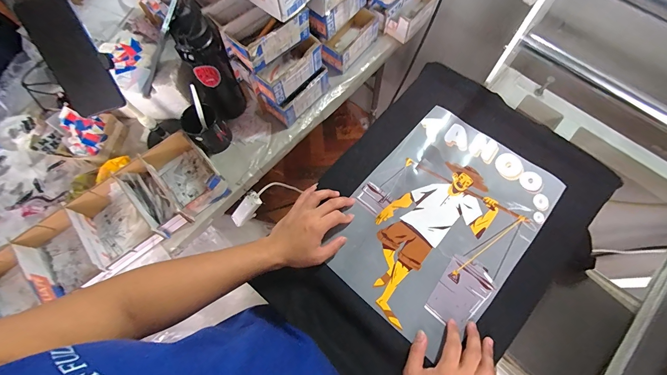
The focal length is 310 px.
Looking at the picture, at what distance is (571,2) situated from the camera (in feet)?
2.232

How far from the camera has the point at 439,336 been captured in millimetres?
477

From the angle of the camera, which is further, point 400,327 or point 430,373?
point 400,327

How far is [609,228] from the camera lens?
102.7cm

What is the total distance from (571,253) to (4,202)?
1224 mm

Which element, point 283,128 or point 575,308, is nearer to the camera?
point 575,308

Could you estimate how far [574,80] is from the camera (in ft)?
2.567

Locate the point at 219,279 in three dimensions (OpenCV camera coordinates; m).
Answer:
(-0.161, 0.130, 0.432)

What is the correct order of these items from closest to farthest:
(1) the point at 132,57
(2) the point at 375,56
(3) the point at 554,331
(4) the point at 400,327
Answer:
(4) the point at 400,327 → (3) the point at 554,331 → (1) the point at 132,57 → (2) the point at 375,56

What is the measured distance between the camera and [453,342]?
17.60 inches

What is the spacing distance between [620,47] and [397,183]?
629 mm

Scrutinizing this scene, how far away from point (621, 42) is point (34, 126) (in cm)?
143.0

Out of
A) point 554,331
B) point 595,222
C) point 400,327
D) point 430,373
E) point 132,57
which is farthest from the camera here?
point 595,222

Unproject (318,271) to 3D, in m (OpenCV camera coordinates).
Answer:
(-0.026, 0.143, 0.522)

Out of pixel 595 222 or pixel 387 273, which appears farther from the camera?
pixel 595 222

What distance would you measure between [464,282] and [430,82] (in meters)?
0.392

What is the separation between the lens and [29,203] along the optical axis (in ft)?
2.409

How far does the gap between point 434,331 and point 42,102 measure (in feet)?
3.580

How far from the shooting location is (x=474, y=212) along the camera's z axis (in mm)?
542

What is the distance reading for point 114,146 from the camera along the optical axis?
2.448 feet

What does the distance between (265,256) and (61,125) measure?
0.628 metres

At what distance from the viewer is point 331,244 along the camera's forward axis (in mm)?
510

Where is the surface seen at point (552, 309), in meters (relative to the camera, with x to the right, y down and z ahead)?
(0.416, 0.230, 0.579)
